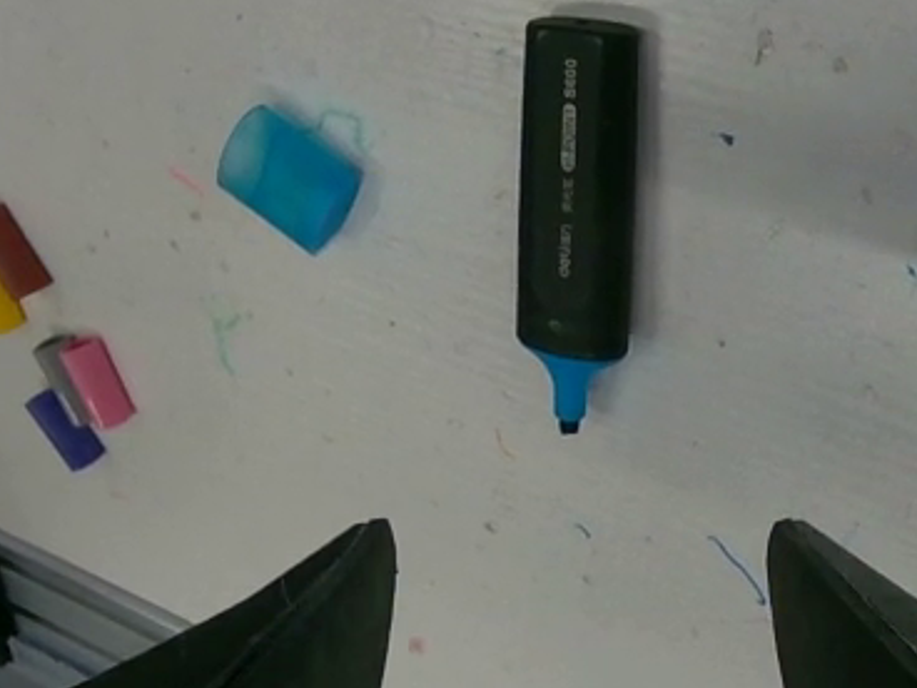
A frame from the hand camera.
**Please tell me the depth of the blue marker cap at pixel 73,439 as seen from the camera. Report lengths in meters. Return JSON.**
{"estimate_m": 0.346}

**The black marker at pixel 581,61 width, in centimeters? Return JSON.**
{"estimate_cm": 2.5}

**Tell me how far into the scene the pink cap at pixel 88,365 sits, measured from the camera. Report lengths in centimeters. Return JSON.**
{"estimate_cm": 32.3}

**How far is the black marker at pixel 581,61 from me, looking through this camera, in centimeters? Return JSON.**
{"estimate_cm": 19.6}

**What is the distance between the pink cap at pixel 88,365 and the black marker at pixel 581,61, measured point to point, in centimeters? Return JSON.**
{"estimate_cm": 21.7}

